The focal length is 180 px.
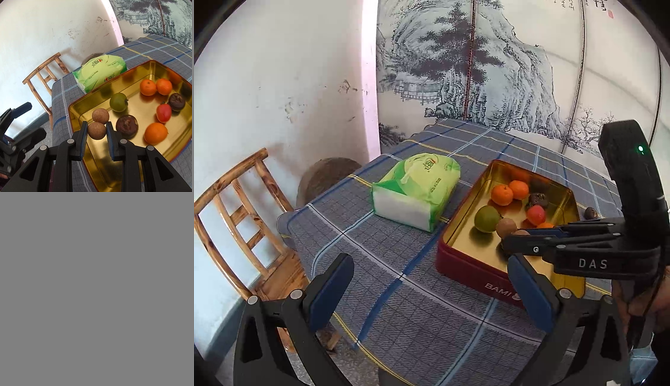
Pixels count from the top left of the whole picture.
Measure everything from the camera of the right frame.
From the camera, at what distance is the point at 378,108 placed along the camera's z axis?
2.983 feet

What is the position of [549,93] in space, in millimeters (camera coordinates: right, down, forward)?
(507, -466, 563)

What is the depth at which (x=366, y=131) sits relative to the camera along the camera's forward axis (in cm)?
101.4

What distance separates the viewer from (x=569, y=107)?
553 mm

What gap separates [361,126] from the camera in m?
0.959

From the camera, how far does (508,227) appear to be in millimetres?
182

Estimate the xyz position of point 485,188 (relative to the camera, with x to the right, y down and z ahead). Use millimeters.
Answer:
(99, -23, 325)

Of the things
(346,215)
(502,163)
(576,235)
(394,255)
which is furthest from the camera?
(502,163)

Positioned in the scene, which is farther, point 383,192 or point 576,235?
point 383,192

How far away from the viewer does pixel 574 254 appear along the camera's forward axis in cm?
8.5

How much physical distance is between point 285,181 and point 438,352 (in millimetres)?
867

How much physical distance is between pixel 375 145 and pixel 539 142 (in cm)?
92.8

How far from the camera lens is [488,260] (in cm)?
21.7

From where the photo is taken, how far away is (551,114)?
612mm

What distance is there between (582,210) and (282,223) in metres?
0.645

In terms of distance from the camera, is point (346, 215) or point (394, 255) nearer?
point (394, 255)

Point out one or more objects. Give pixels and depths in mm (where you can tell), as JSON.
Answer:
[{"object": "green tissue pack", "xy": [416, 190], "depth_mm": 228}, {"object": "wooden chair", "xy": [242, 213]}]

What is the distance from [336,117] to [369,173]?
666mm
